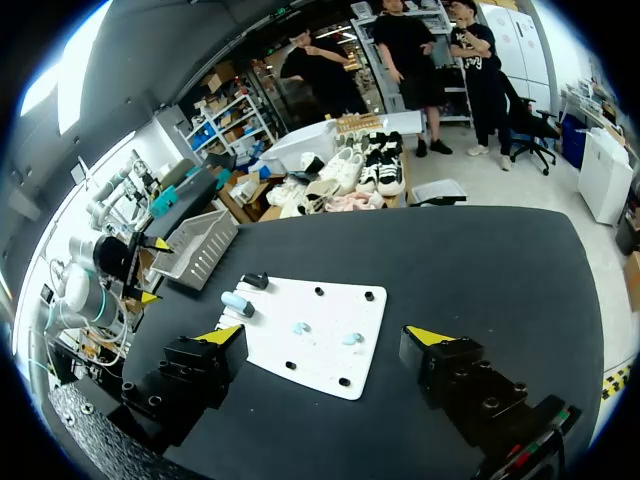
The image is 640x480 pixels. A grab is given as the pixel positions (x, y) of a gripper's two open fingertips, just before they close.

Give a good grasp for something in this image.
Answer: [[351, 354], [353, 326]]

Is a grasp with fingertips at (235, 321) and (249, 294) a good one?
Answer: Yes

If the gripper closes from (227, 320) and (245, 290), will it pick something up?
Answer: Yes

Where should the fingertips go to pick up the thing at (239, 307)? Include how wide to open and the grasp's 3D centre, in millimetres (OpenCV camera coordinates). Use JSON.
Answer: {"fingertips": [[235, 318], [247, 296]], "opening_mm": 46, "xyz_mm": [-145, 99, 338]}

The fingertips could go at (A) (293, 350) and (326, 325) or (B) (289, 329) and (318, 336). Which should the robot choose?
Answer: B

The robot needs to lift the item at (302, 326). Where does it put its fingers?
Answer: [[289, 342], [319, 317]]

